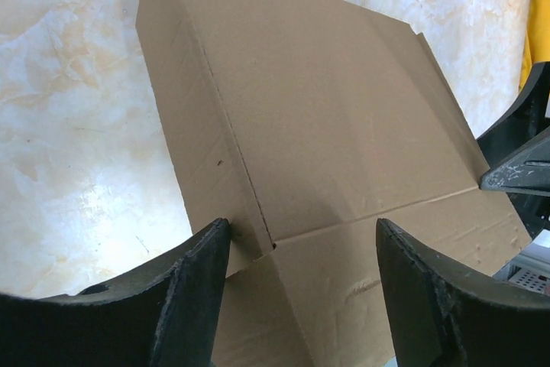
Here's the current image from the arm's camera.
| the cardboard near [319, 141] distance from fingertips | 5.0 centimeters |
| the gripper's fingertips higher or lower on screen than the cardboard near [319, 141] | lower |
